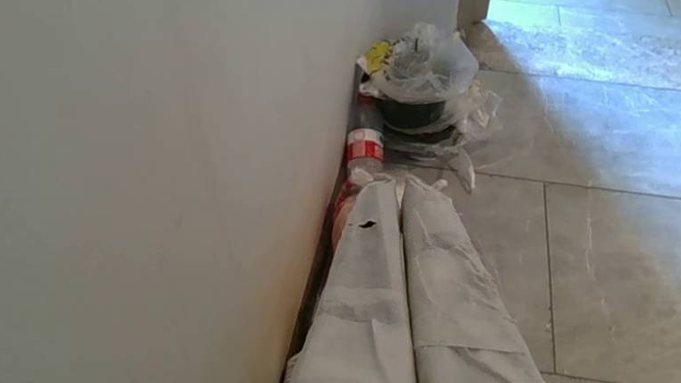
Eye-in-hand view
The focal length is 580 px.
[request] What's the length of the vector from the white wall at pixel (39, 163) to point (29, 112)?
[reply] 2.2 cm.
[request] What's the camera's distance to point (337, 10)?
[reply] 82.7 cm.
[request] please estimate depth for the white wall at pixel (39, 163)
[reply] 24.0 cm.
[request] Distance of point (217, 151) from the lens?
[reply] 43.9 cm.
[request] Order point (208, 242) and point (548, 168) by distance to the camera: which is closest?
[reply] Point (208, 242).
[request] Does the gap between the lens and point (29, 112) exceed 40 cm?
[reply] No.
